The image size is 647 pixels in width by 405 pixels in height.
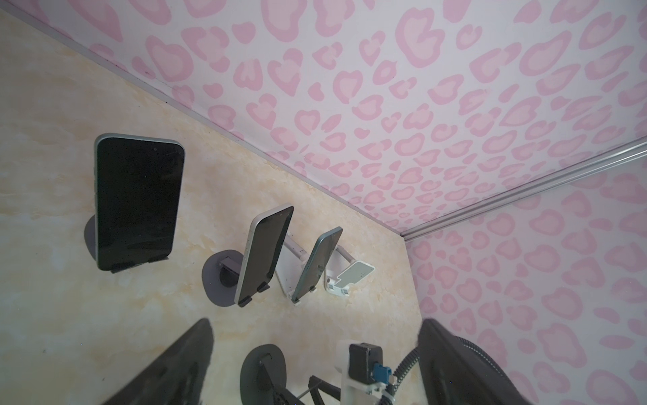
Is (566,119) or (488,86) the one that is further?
(566,119)

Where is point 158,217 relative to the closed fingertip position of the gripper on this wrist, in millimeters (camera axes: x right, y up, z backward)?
(-179, 33, -161)

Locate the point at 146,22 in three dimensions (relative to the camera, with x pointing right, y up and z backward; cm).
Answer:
(-26.7, 26.5, -35.5)

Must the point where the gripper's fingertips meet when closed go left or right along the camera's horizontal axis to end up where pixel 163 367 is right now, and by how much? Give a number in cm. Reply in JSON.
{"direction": "left", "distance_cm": 4.5}

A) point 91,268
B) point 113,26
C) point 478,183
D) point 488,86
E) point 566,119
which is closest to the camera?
point 91,268

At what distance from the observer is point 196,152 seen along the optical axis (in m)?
0.427

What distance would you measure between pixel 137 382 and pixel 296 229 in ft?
1.514

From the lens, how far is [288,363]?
0.390 m

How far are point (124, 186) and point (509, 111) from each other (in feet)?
2.269

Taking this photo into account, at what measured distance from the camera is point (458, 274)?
0.772m

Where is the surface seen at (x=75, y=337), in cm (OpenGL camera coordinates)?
(-25.8, -13.6, -24.1)

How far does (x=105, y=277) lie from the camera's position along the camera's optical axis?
27.5cm

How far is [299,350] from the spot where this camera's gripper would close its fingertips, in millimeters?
378

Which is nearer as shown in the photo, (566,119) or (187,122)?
(187,122)

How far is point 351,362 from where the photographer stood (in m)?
0.248

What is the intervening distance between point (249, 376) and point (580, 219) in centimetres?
86.5

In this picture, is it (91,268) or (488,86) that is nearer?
(91,268)

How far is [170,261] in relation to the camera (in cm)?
32.9

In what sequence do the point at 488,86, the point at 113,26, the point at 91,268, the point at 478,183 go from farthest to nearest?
the point at 478,183 > the point at 488,86 > the point at 113,26 > the point at 91,268

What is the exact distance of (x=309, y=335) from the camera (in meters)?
0.438

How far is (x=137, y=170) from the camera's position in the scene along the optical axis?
219 mm

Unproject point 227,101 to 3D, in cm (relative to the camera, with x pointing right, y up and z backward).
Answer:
(-18.3, 19.4, -46.5)

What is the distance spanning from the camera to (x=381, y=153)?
58.8 cm

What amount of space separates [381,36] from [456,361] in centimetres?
43.9

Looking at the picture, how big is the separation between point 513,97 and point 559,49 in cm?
8.8

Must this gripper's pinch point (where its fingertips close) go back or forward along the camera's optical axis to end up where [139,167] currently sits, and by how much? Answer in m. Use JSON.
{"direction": "forward", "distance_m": 0.123}

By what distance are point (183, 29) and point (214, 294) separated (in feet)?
1.306
